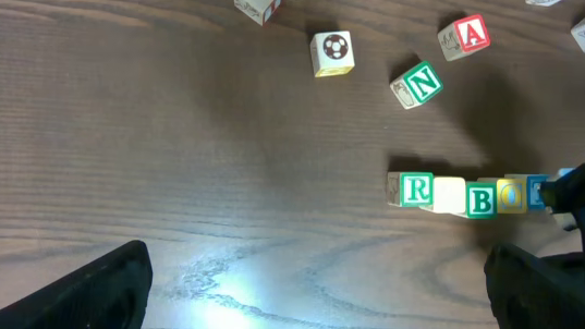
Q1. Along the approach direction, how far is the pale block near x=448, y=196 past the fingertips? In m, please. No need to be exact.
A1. ~0.18 m

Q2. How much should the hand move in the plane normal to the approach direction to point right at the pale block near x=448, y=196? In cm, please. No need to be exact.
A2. 11 cm to the right; 10 cm down

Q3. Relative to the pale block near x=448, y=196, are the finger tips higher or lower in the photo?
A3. Lower

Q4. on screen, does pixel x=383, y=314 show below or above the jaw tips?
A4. Below

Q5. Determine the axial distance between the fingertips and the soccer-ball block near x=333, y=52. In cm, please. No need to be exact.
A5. ~22 cm

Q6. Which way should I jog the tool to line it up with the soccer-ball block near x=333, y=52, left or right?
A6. Right

